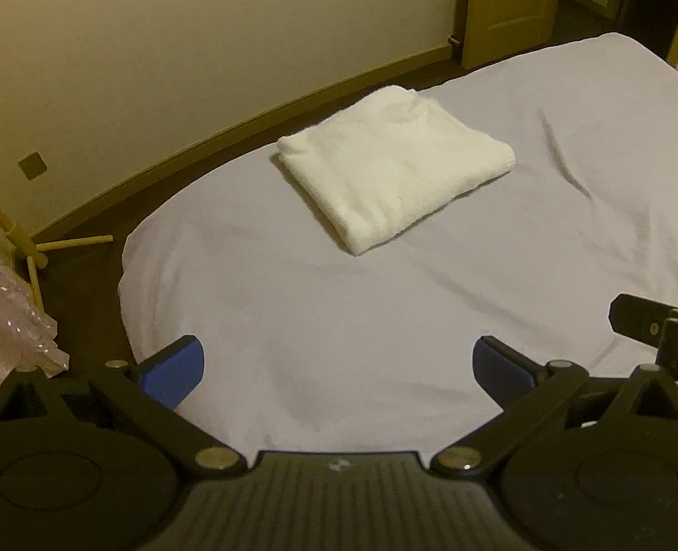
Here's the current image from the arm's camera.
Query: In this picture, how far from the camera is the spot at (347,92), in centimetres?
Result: I'd say 176.4 centimetres.
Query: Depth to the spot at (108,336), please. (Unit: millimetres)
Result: It's about 1166 millimetres away.
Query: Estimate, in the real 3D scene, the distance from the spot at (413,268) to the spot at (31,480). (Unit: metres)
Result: 0.516 metres
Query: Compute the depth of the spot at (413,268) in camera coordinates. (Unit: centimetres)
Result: It's roughly 54.0 centimetres from the lens.
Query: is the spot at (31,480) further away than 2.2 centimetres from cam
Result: Yes.
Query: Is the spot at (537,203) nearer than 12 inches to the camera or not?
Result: No.
